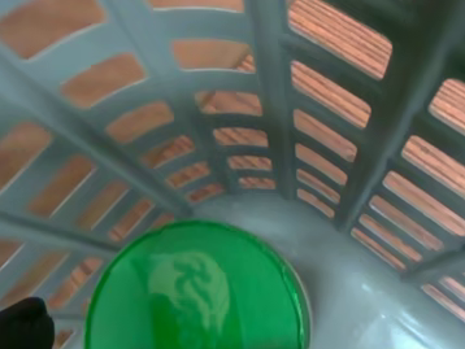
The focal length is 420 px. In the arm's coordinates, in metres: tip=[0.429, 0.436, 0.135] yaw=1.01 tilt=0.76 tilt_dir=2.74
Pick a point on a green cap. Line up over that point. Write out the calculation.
Green cap: at (198, 330)
Going straight down, the gripper lands at: (269, 319)
Error right in the picture ≈ -0.022 m
Error up in the picture ≈ -0.003 m
Picture right, in the arm's axes = (cos(yaw), sin(yaw)) = (cos(1.01), sin(1.01)) = (0.532, 0.847)
Picture up, in the arm's axes = (-sin(yaw), cos(yaw)) = (-0.847, 0.532)
Move = error right * picture right + error up * picture up = -0.022 * (0.532, 0.847) + (-0.003) * (-0.847, 0.532) = (-0.009, -0.020) m
Target = tip + move = (0.429, 0.436) + (-0.009, -0.020) = (0.420, 0.416) m
Length of the move = sqrt((-0.009)^2 + (-0.020)^2) = 0.022 m
Lined up before moving (within 0.02 m)? 0.022 >= 0.02, so no
